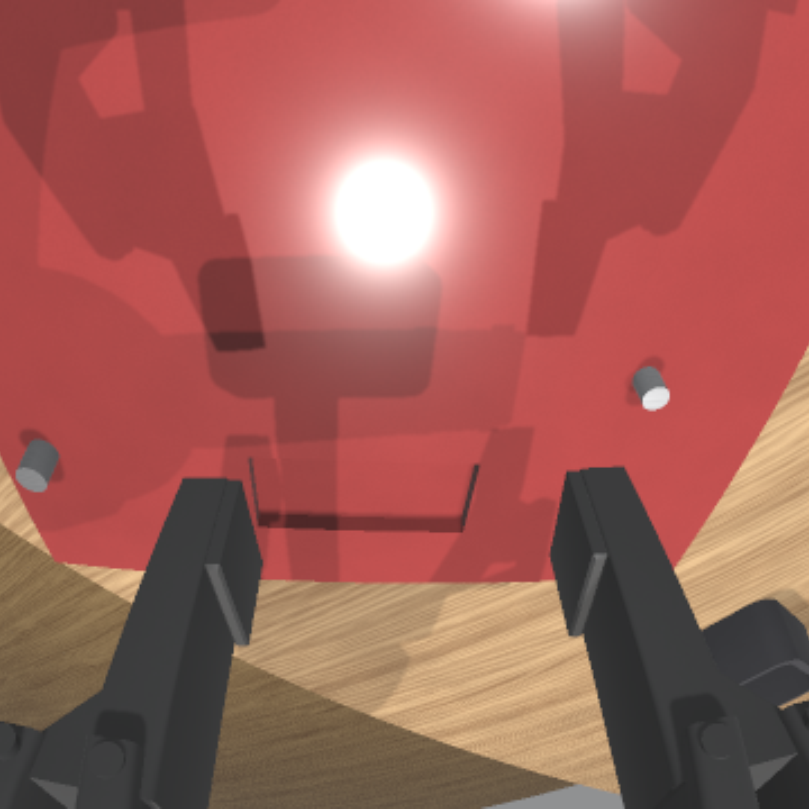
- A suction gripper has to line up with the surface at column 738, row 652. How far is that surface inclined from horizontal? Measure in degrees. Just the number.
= 90
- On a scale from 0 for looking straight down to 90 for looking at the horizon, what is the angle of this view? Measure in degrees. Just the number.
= 42
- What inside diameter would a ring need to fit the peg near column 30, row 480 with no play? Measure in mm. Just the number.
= 9
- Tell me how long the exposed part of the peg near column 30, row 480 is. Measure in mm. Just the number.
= 10
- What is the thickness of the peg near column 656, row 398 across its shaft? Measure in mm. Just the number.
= 7
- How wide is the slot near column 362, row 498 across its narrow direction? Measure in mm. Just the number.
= 29
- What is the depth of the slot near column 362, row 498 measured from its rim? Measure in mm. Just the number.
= 5
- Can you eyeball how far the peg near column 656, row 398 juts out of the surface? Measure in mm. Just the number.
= 8
